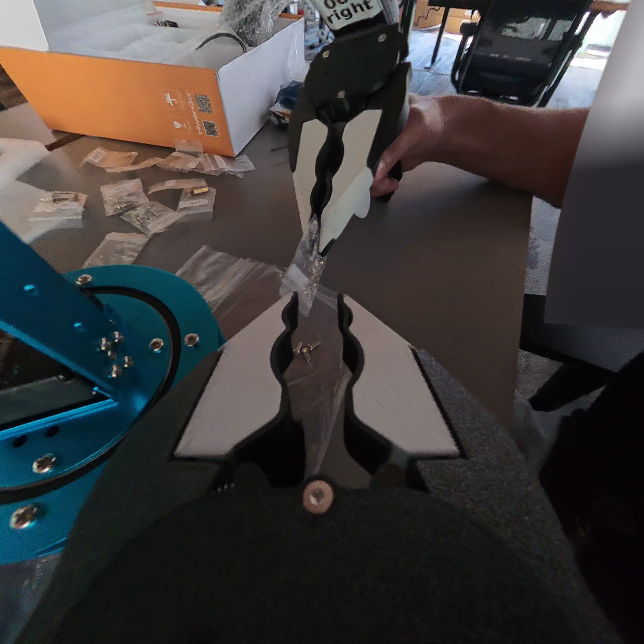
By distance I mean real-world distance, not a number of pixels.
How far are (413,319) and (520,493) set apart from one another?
172 millimetres

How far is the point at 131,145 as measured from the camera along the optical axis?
14.43 inches

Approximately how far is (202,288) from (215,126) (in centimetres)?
22.8

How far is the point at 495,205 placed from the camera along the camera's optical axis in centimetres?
31.3

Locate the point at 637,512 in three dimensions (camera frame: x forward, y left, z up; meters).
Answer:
(0.181, -0.212, -0.128)

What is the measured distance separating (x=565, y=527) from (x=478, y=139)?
370 millimetres

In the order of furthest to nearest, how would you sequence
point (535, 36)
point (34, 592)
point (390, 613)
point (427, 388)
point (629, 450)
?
point (535, 36) → point (629, 450) → point (34, 592) → point (427, 388) → point (390, 613)

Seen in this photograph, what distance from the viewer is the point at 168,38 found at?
431mm

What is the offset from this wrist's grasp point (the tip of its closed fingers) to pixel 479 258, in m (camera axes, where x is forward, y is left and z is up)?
(0.111, -0.154, 0.048)

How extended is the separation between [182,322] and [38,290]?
55 mm

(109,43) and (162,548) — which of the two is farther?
(109,43)

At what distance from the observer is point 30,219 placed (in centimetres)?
25.7

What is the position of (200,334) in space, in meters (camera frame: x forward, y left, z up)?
(0.121, 0.054, -0.006)

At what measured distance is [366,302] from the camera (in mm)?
229

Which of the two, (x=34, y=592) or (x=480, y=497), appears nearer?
(x=480, y=497)

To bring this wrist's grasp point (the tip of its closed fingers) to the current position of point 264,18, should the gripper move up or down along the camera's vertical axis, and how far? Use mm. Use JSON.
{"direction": "up", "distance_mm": 446}

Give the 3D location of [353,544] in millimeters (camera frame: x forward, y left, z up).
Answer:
(45, -5, -37)

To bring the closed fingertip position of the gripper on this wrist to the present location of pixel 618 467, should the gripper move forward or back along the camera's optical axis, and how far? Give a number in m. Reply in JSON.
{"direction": "forward", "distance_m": 0.053}

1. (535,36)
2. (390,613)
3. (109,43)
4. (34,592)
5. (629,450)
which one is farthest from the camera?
(535,36)

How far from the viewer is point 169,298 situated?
13.2 cm

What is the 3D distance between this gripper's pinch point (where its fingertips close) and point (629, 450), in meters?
0.262

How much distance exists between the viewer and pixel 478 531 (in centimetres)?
4.7

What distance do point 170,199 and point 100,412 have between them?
277mm

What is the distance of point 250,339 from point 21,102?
3612mm

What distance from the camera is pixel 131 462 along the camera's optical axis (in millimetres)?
61

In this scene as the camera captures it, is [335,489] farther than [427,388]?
No

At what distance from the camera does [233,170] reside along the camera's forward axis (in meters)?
0.333
